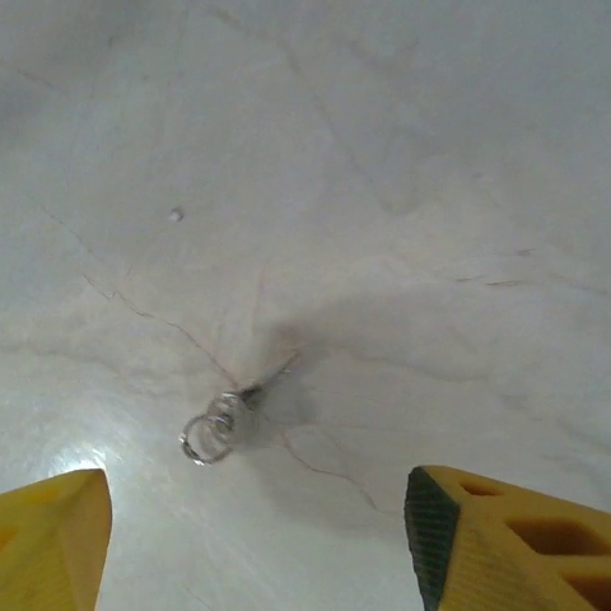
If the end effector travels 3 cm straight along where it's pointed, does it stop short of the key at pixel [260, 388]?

Yes.

